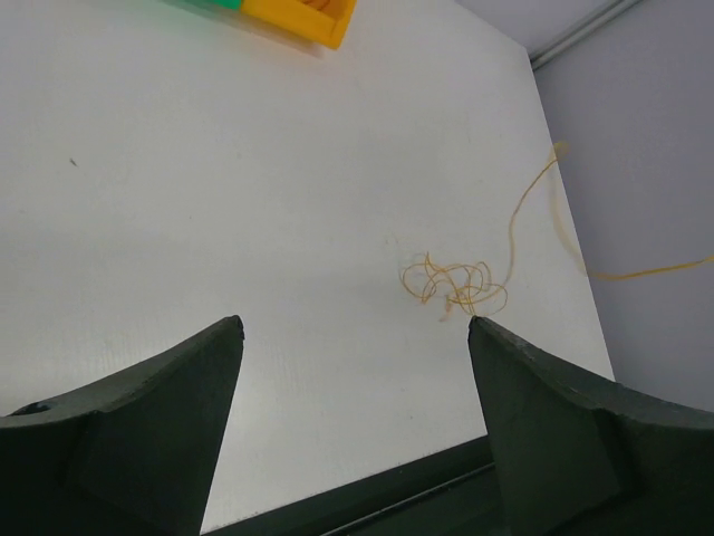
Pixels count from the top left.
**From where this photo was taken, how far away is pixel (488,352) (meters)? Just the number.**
0.130

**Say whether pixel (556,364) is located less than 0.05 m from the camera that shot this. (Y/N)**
N

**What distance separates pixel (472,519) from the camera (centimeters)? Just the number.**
46.1

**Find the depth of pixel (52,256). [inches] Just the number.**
11.5

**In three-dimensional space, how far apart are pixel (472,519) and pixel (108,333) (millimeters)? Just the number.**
400

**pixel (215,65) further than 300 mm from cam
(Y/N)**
Y

